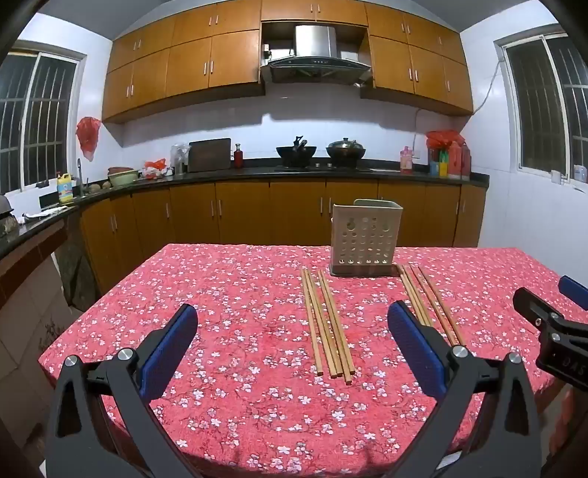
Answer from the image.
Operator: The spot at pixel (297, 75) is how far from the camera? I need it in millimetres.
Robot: Roughly 1549 millimetres.
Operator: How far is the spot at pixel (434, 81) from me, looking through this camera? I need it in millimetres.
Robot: Estimated at 1391 millimetres.
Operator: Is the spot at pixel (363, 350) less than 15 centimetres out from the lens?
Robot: no
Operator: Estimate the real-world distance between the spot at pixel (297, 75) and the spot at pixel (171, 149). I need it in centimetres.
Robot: I'd say 131.7 centimetres.
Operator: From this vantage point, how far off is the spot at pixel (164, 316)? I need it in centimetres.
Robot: It's roughly 30.9 centimetres from the lens.
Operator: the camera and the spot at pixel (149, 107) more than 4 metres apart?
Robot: no
